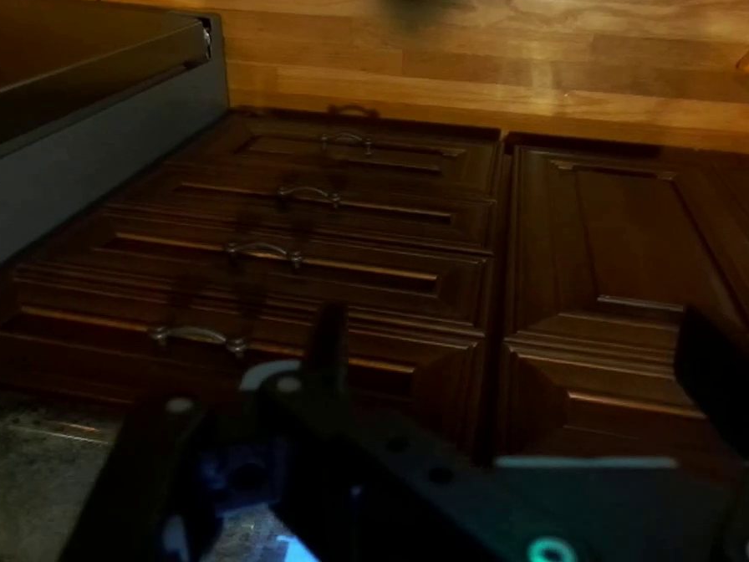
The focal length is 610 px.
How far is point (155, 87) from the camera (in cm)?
96.2
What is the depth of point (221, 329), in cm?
58.5
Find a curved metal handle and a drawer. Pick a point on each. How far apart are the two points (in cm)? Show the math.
Curved metal handle: pixel (160, 333), depth ≈ 57.0 cm
Drawer: pixel (409, 287), depth ≈ 67.3 cm
Gap in the image plane ≈ 23.7 cm
Depth gap = 67.3 - 57.0 = 10.3 cm
Total distance = sqrt(gap in the image plane^2 + depth gap^2) = sqrt(23.7^2 + 10.3^2) = 25.8 cm
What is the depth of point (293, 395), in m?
0.112
